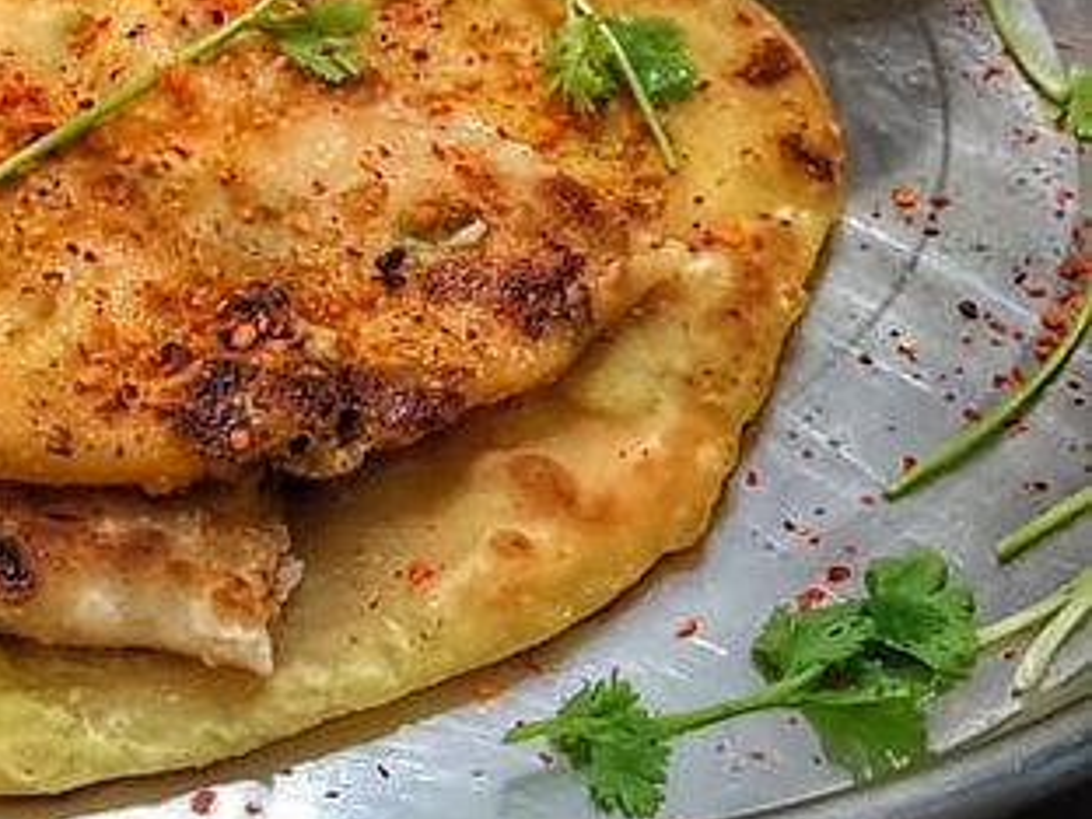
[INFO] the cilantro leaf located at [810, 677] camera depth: 50.5 centimeters
